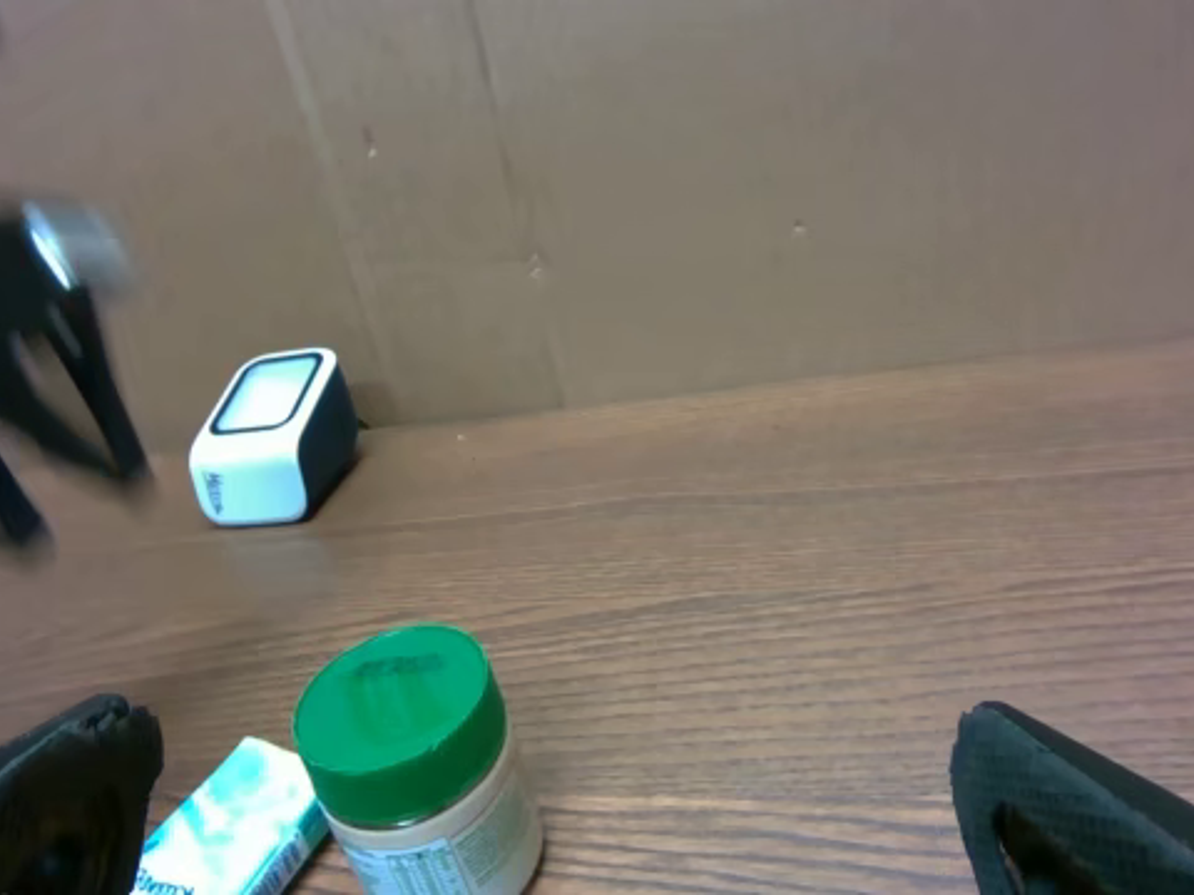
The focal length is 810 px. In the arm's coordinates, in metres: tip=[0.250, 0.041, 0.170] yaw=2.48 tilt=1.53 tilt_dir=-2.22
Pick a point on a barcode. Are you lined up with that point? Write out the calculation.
Barcode: pixel (287, 858)
Going straight down, the gripper lands: below the picture
Error right in the picture ≈ -0.138 m
Error up in the picture ≈ 0.121 m
Picture right, in the arm's axes = (cos(yaw), sin(yaw)) = (cos(2.48), sin(2.48)) = (-0.789, 0.614)
Picture up, in the arm's axes = (-sin(yaw), cos(yaw)) = (-0.614, -0.789)
Move = error right × picture right + error up × picture up = -0.138 × (-0.789, 0.614) + 0.121 × (-0.614, -0.789) = (0.035, -0.180) m
Target = tip + move = (0.250, 0.041) + (0.035, -0.180) = (0.285, -0.139) m
Distance to move = √(0.035² + (-0.180)²) = 0.183 m
Lined up (within 0.02 m)? 0.183 ≥ 0.02, so no
